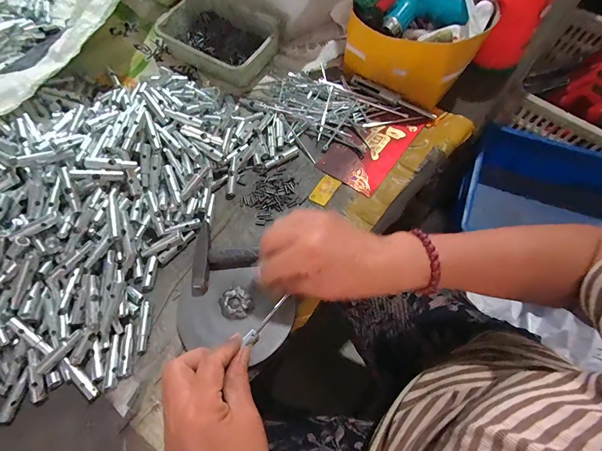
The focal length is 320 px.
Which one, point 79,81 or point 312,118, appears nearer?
point 312,118

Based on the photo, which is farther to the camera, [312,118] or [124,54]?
[124,54]

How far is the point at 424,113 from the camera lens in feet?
1.476

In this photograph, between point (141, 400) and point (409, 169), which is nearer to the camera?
point (141, 400)

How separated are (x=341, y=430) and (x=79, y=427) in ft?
1.098

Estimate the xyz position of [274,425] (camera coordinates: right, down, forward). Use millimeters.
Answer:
(-38, 288, 454)

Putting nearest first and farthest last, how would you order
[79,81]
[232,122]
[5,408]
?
[5,408] → [232,122] → [79,81]

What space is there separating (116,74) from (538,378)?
2.215ft

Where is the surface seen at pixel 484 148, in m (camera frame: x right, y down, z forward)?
(0.505, -0.212, 0.869)

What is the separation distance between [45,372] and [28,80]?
0.358 metres

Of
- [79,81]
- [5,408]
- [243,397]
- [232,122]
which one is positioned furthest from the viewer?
[79,81]

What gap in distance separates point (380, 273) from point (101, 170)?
32.0 centimetres

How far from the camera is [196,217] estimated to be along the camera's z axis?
1.287 feet

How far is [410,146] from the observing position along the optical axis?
0.439m

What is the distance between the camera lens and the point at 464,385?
1.214 feet

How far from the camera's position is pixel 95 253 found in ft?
1.127

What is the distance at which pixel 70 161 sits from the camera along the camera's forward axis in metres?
0.357

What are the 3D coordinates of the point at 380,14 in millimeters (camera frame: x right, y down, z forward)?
(101, -271, 405)

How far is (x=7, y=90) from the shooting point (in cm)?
39.4

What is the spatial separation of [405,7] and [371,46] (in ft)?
0.184

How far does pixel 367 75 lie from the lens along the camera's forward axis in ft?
1.545

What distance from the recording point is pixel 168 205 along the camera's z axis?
37.6cm

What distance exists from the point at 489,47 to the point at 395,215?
0.356 metres
